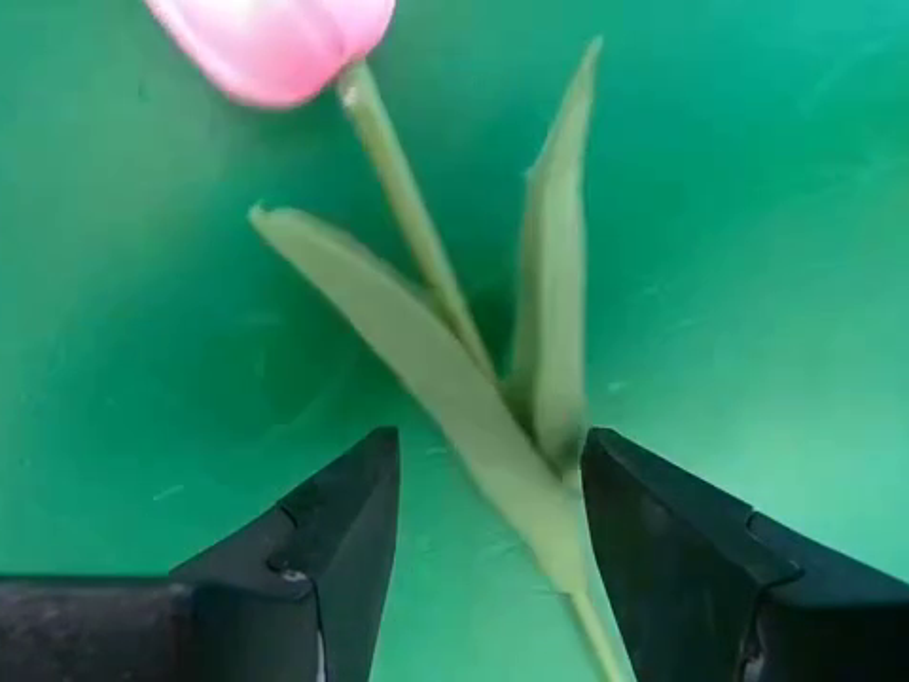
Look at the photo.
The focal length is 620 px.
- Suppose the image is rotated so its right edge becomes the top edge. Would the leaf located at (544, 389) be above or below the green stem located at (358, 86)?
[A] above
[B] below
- [A] above
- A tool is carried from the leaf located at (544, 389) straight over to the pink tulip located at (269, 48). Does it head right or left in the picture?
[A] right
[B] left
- [B] left
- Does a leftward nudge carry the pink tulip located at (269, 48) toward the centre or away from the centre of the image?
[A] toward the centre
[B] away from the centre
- [B] away from the centre
